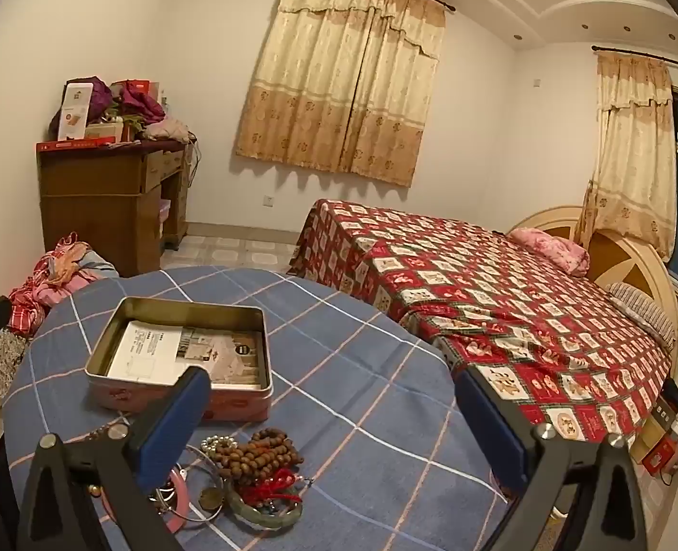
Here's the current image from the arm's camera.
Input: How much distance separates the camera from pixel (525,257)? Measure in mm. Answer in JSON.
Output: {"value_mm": 1558}
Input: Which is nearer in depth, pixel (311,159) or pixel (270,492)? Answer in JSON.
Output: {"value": "pixel (270,492)"}
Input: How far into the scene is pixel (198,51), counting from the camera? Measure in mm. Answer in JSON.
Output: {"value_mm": 1572}
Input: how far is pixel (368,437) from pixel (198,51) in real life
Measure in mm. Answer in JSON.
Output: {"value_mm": 2547}
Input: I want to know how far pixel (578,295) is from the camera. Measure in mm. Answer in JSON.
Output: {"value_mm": 1116}
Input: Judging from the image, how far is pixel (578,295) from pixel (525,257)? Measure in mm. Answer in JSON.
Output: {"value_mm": 494}
